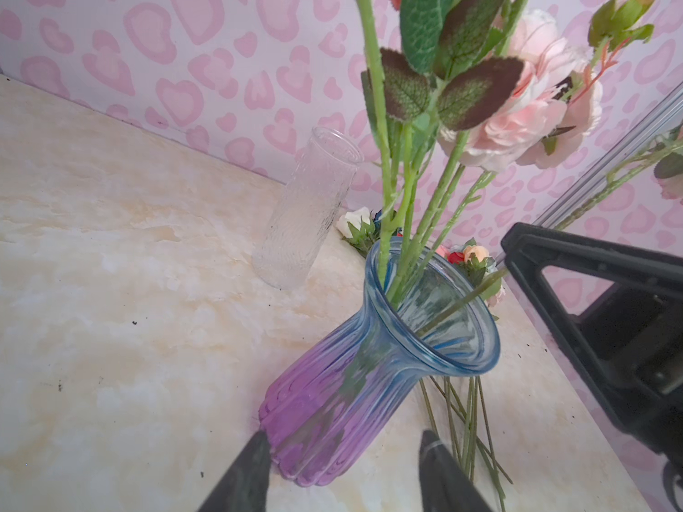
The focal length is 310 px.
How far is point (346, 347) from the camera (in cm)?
22.4
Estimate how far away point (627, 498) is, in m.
0.53
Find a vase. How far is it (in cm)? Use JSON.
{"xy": [331, 403], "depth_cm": 24.0}
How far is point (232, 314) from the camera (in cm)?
37.4
